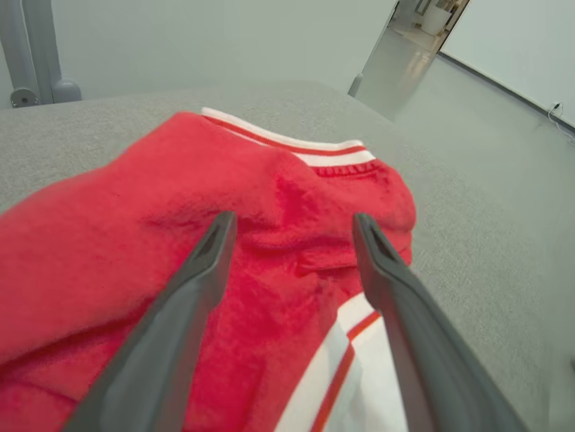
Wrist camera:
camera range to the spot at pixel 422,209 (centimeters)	31.5
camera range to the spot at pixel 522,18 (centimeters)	246.1
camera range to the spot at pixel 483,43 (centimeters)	269.0
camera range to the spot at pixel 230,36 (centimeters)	64.1
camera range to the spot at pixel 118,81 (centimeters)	55.0
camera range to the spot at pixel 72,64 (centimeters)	47.7
